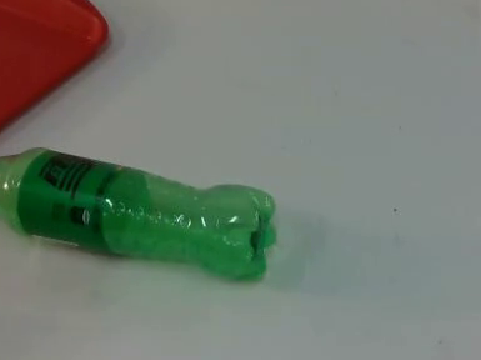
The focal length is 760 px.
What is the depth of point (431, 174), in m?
0.550
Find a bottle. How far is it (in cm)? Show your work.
Pixel: (96, 205)
Edges: (92, 248), (110, 164)
Span in pixels = √((110 - 92)² + (248 - 164)²) = 86 px
Actual span ≈ 5.5 cm
Distance from the camera = focal length · actual span / span in pixels = 760 · 5.5 / 86 = 48.6 cm
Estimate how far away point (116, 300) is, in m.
0.487
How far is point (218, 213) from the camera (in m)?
0.465
